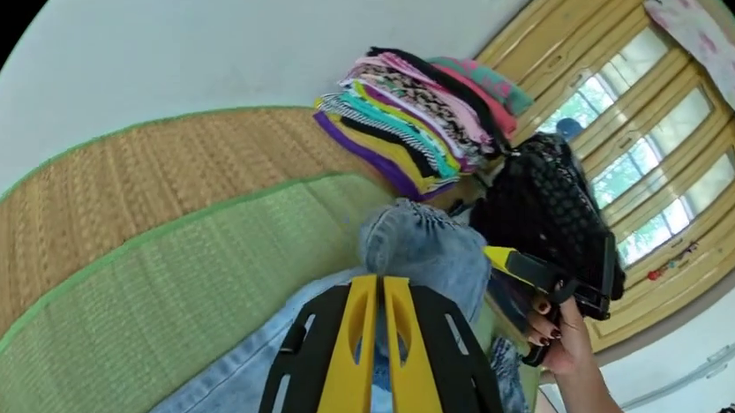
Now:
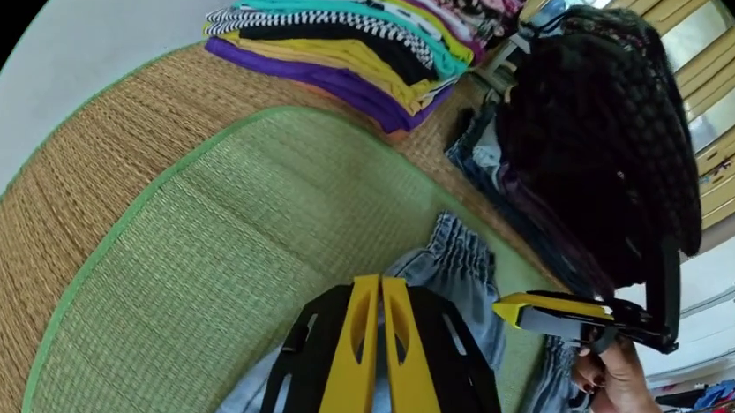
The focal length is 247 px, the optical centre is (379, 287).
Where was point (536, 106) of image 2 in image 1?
[493, 197]
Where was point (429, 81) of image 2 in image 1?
[434, 177]
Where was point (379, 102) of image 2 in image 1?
[405, 184]
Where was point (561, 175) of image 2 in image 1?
[504, 238]
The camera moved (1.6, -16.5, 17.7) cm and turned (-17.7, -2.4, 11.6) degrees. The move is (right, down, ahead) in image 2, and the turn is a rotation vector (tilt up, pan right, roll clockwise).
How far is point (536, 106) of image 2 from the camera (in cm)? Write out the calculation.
In image 1: (493, 197)
Lens distortion: too large to triangulate
Depth by eye ≈ 22.6 cm
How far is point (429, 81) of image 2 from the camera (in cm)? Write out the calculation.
In image 1: (434, 177)
Lens distortion: too large to triangulate
Depth by eye ≈ 23.7 cm
